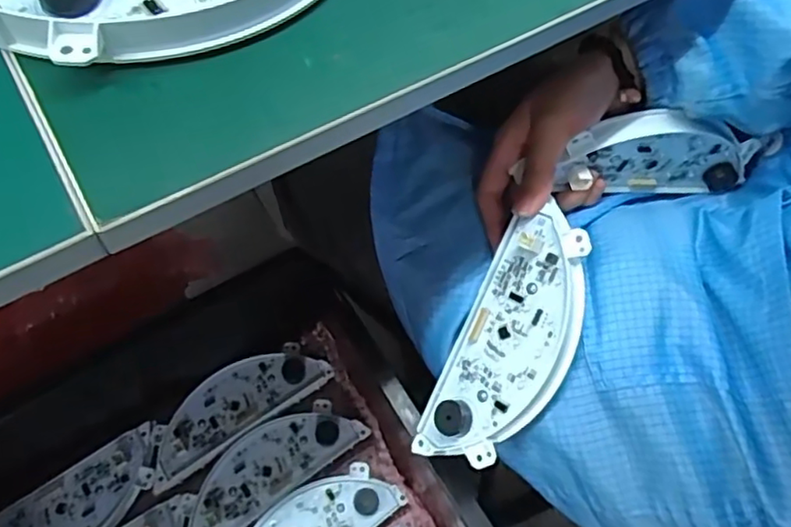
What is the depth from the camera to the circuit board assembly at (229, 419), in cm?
56.9
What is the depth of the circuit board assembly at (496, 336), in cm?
37.7
